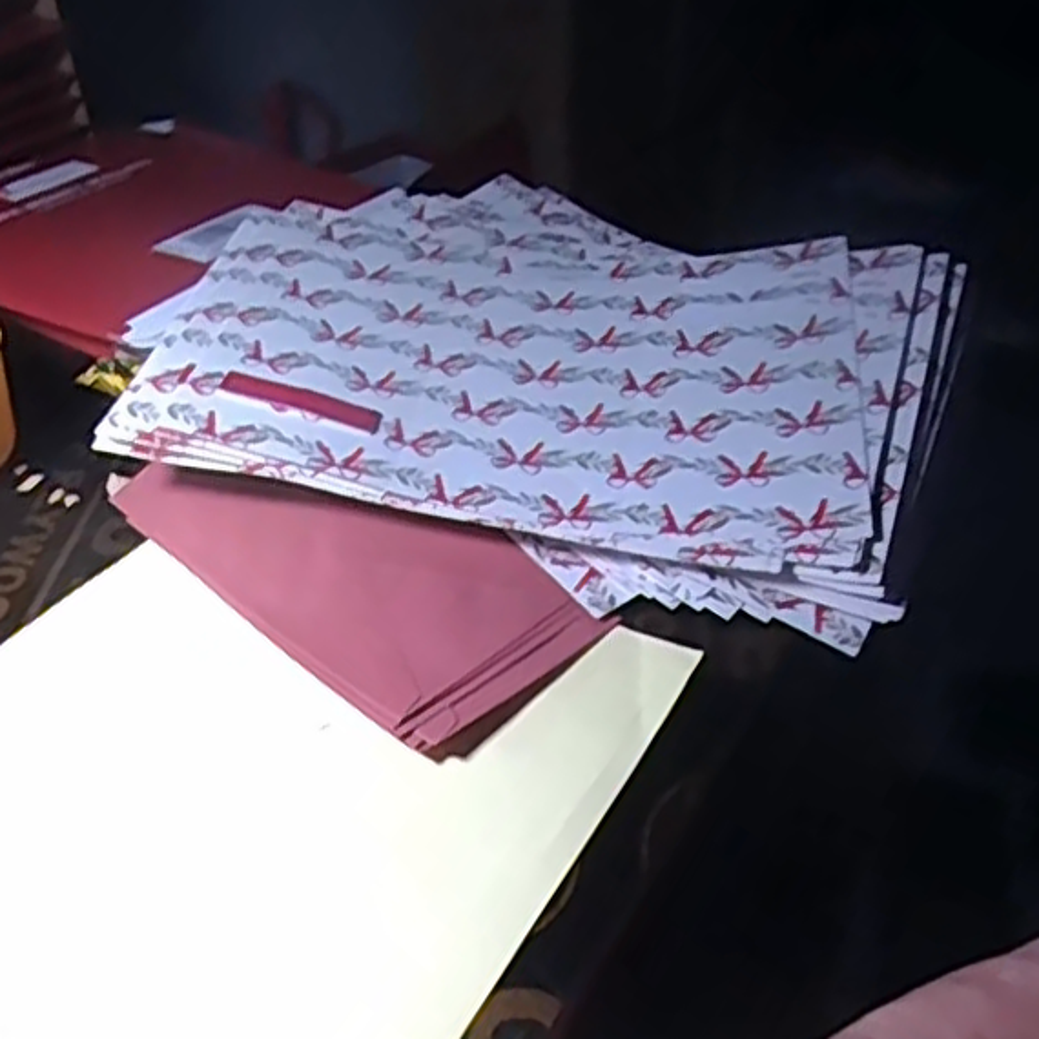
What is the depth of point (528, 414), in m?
0.433
